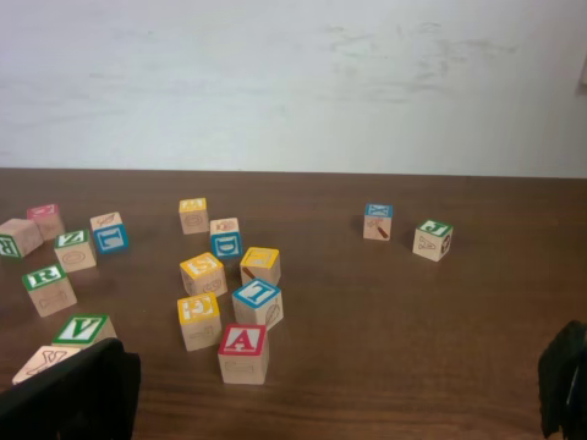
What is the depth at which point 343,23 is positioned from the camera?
52.1 cm

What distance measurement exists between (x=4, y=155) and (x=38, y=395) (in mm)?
763

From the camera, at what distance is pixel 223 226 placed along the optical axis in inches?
17.05

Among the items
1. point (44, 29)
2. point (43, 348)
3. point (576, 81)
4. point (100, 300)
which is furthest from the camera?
point (44, 29)

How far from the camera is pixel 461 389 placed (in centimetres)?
27.9

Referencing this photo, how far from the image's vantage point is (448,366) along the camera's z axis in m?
0.298

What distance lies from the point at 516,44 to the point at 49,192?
686 millimetres

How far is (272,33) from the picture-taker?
0.538m

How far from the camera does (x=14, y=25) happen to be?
57.3cm

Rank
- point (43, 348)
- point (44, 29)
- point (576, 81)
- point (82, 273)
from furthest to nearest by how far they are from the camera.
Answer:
point (44, 29)
point (576, 81)
point (82, 273)
point (43, 348)

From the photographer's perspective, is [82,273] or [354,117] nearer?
[82,273]

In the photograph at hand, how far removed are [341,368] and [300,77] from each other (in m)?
0.412

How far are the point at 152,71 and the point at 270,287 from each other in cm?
40.8

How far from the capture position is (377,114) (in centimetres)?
57.7

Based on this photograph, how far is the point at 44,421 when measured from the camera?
0.225 ft

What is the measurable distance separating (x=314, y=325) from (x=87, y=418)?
0.274 m

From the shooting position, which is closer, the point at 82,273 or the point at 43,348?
the point at 43,348

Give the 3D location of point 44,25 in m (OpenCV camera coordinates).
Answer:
(-0.343, -0.270, 0.568)

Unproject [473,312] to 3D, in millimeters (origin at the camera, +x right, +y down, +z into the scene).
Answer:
(163, 83, 347)

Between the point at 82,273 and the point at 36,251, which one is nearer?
the point at 82,273

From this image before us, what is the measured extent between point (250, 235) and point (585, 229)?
0.408 metres

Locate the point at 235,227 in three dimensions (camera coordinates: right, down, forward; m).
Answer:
(-0.061, 0.009, 0.429)

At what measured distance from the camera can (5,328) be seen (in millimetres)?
359
